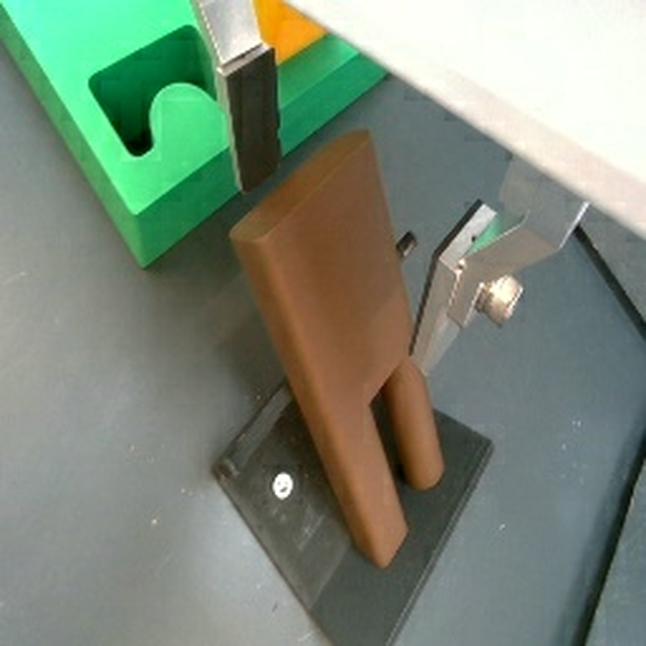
Query: Estimate how far from the lens point x=510, y=180 is. Tell me briefly.
Result: The distance from the camera to point x=510, y=180 is 9.1 centimetres.
Query: Work out how far point x=352, y=478 is from the camera's viewpoint. Tell me briefly.
Result: Measured from the camera, point x=352, y=478 is 17.4 centimetres away.
Query: Which one is farther, camera-wise: point x=266, y=352 or point x=44, y=508? Tell me briefly.
Result: For point x=266, y=352 versus point x=44, y=508, the deeper object is point x=266, y=352.
Query: Tell me the distance between the camera and point x=97, y=278. Use a full sentence.
Result: Relative to the camera, point x=97, y=278 sits at a depth of 21.3 centimetres.
Query: the depth at point x=26, y=170? Tell me briefly.
Result: The depth of point x=26, y=170 is 21.4 centimetres.
